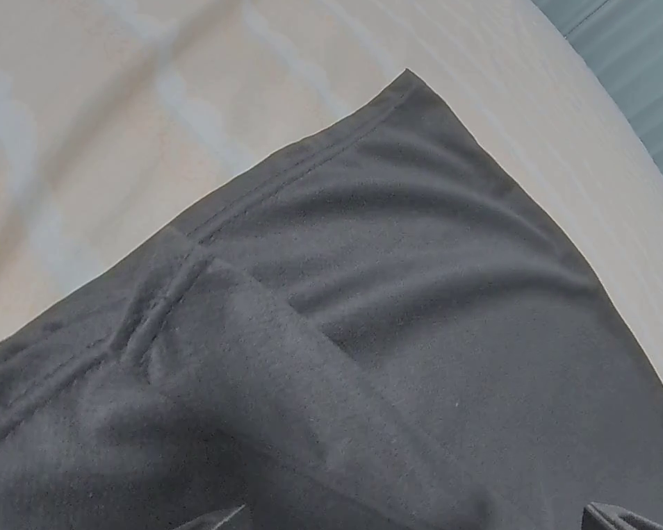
which one closer to camera, the spot at pixel (509, 159) or the spot at pixel (584, 294)?
=> the spot at pixel (584, 294)
Estimate the distance from the camera to the spot at pixel (645, 130). (in centimetres) Round it. Don't use digits.
=> one hundred nine centimetres
Let me know the depth of the spot at pixel (557, 32). (in centimetres) Round it. Don't use digits.
=> eighty-four centimetres
More than 6 centimetres between the camera and the spot at pixel (447, 516)? Yes or no?
=> yes
